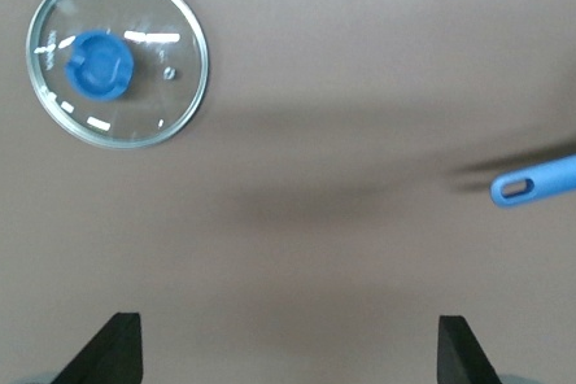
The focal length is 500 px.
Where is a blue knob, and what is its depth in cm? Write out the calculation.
Pixel: (100, 66)
Endpoints: (89, 97), (110, 34)
Apparent size = sqrt((110 - 89)**2 + (97 - 34)**2) = 66 px
Real size ~ 5.8 cm
Depth = focal length * real size / apparent size = 500 * 5.8 / 66 = 43.9 cm
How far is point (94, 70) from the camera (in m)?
0.441
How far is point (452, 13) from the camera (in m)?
0.479
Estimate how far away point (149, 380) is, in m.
0.565
